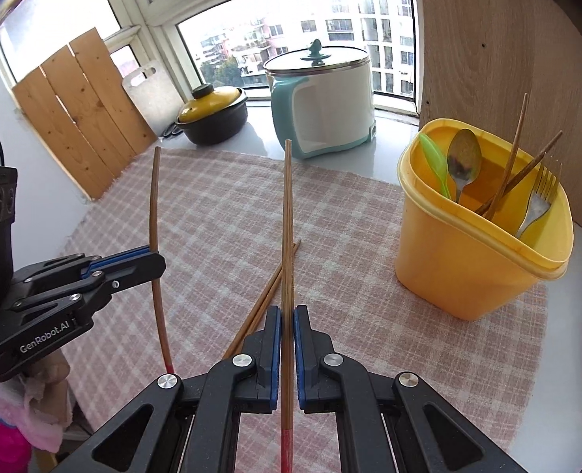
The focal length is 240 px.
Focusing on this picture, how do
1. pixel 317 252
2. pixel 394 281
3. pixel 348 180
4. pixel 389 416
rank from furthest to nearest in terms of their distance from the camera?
1. pixel 348 180
2. pixel 317 252
3. pixel 394 281
4. pixel 389 416

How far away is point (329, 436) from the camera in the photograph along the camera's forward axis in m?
0.162

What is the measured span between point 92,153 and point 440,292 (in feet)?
2.509

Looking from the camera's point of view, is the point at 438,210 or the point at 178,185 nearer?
the point at 438,210

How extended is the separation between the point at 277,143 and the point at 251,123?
0.436 feet

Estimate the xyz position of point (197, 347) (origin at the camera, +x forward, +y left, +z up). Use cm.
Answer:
(23.8, 10.5, -12.4)

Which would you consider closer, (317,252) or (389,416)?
(389,416)

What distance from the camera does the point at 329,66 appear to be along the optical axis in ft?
0.845

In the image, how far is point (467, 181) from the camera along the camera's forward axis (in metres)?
0.171

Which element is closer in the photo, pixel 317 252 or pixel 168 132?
pixel 317 252

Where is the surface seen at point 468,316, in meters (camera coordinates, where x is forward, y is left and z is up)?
(0.181, -0.173, -0.075)

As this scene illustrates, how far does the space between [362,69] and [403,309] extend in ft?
1.034

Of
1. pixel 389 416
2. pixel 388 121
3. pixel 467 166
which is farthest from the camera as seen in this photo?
pixel 388 121

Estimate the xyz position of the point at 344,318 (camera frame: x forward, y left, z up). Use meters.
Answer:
(0.228, -0.053, -0.080)

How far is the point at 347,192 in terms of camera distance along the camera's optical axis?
1.053 ft

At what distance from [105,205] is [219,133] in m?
0.343

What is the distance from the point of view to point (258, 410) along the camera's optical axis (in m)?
0.064

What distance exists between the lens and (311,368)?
0.239 ft

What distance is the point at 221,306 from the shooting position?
10.36 inches

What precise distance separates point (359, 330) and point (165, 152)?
0.588 meters

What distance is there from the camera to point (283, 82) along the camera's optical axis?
10.77 inches

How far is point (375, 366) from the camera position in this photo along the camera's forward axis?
0.193m

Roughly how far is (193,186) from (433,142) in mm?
381
